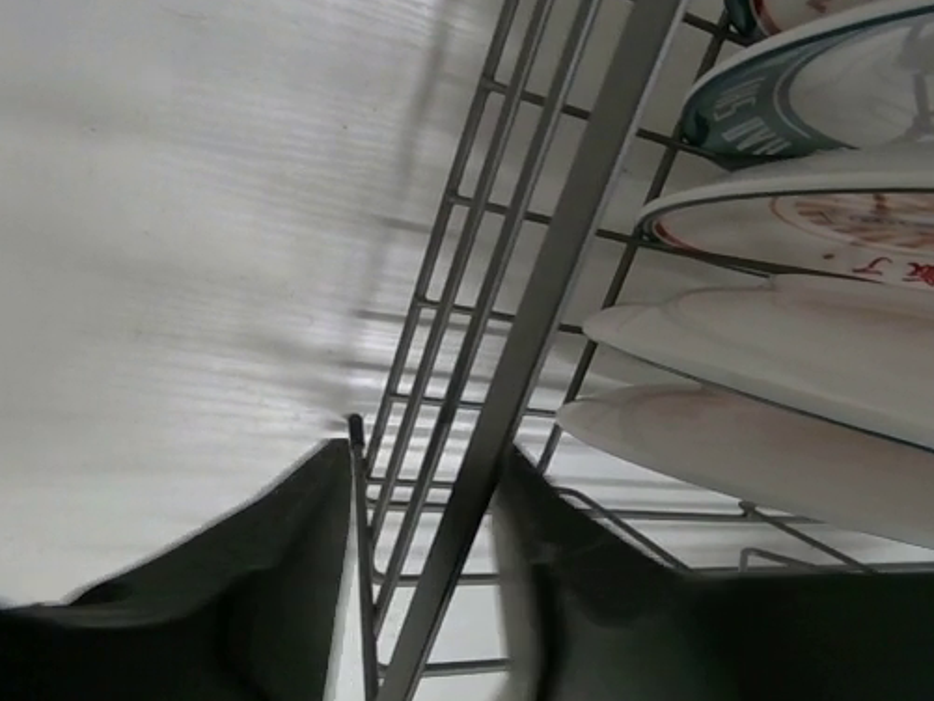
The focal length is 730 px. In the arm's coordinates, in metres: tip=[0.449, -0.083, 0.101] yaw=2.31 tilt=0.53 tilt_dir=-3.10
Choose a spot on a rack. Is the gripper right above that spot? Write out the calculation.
Rack: pixel (487, 442)
Where the gripper would land: (416, 453)
Gap right in the image ≈ 0.002 m
Gap up in the image ≈ 0.021 m
Image right, in the arm's axes = (cos(yaw), sin(yaw)) = (cos(2.31), sin(2.31)) = (-0.674, 0.739)
Image up, in the arm's axes = (-sin(yaw), cos(yaw)) = (-0.739, -0.674)
Move = gap right × image right + gap up × image up = 0.002 × (-0.674, 0.739) + 0.021 × (-0.739, -0.674) = (-0.017, -0.013) m
Goal = tip + move = (0.449, -0.083) + (-0.017, -0.013) = (0.432, -0.096) m
Length of the move = √((-0.017)² + (-0.013)²) = 0.021 m
Lined up (within 0.02 m)? 0.021 ≥ 0.02, so no
